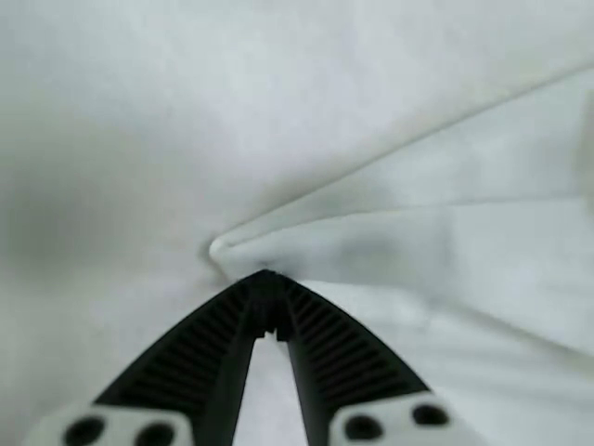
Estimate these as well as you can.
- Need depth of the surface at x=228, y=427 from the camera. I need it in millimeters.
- approx. 95 mm
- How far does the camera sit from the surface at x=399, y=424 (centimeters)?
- approx. 7.4 cm
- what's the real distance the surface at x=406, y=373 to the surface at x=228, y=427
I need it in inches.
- approx. 1.6 in
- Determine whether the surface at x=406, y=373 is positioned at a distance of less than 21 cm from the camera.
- yes
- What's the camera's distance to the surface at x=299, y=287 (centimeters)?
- approx. 11.9 cm
